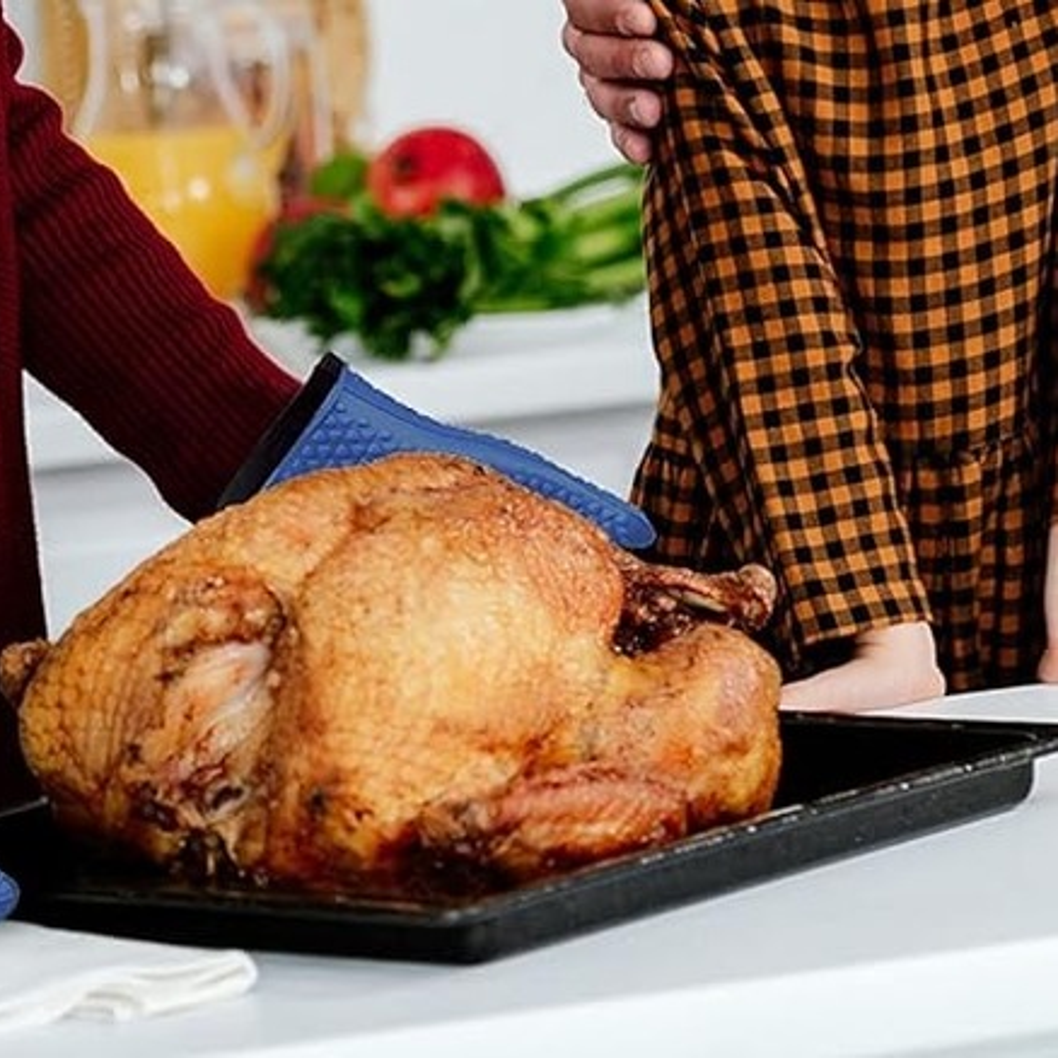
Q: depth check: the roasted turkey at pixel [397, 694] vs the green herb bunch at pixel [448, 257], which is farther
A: the green herb bunch
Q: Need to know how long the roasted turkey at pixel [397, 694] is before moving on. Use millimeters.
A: ~342 mm
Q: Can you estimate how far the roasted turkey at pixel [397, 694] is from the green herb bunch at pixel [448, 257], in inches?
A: ~67.3 in
